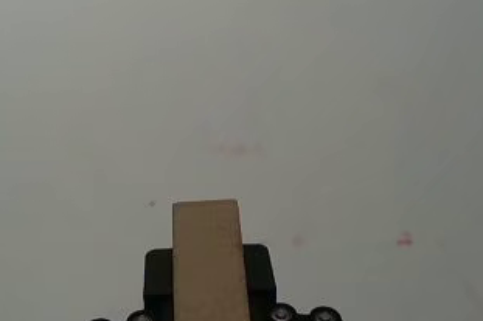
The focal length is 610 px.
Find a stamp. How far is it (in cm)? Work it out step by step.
Location: (211, 286)
Edges: (173, 298), (249, 294)
Size in the image = √((249 − 173)² + (298 − 294)²) = 76 px
True size ≈ 1.8 cm
Depth = focal length × true size / size in the image = 610 × 1.8 / 76 = 14.4 cm
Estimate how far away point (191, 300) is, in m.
0.145
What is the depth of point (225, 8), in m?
0.368
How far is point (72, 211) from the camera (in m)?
0.274
